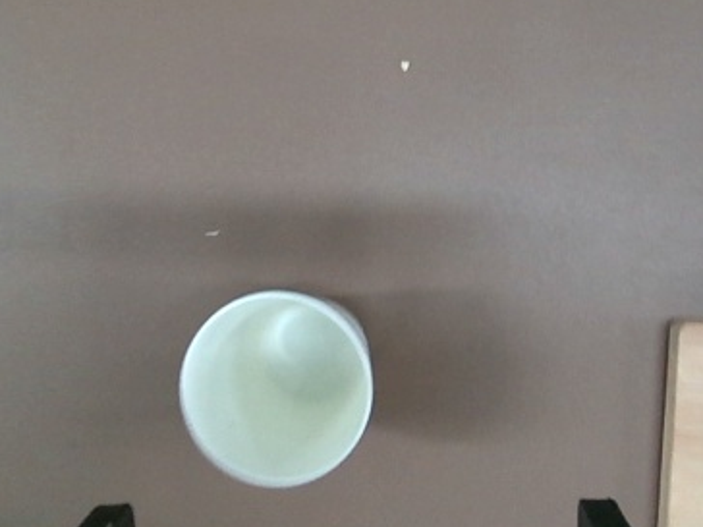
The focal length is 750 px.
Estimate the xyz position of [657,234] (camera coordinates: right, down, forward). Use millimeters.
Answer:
(149, -14, 352)

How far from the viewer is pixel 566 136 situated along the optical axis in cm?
35.6

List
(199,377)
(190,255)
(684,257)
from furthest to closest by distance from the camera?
(190,255) > (684,257) > (199,377)

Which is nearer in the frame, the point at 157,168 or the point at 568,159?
the point at 568,159

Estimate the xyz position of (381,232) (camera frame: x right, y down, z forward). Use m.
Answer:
(0.015, -0.015, 0.370)

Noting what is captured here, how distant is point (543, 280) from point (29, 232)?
0.261 metres

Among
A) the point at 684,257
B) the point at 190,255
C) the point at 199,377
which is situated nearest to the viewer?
the point at 199,377

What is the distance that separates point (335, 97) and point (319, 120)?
0.54 inches

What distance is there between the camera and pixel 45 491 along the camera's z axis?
39.8 centimetres

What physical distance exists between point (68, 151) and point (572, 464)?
0.976 ft

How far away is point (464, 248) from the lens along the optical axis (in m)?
0.365

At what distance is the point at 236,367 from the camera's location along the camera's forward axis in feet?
1.123

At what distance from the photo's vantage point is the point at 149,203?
38.4 centimetres

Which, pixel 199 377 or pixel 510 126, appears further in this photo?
pixel 510 126

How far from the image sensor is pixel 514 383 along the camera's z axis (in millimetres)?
364

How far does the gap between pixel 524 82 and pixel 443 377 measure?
0.150 metres

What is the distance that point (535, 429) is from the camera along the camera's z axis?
364mm

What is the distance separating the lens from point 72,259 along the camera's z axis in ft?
1.283

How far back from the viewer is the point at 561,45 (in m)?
0.354

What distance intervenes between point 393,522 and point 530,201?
0.568 ft

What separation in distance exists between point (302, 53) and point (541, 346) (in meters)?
0.187

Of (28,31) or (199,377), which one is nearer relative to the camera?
(199,377)

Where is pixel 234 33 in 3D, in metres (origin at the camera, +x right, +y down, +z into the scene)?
(-0.058, -0.115, 0.375)
